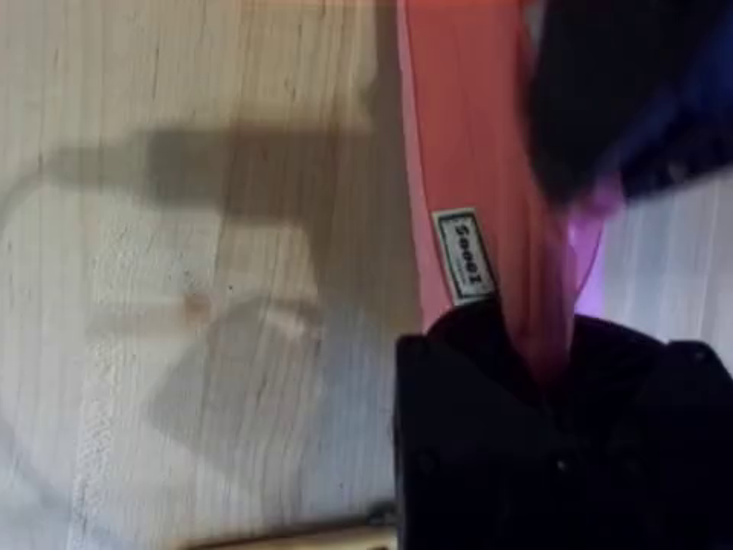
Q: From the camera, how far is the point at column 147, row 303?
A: Roughly 22.7 centimetres
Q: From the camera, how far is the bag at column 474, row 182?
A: Roughly 17.2 centimetres
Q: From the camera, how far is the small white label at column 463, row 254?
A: Roughly 17.7 centimetres
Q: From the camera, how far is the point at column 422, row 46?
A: Roughly 18.7 centimetres
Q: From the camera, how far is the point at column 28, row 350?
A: Roughly 22.1 centimetres
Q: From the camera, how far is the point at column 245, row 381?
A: Roughly 23.4 centimetres
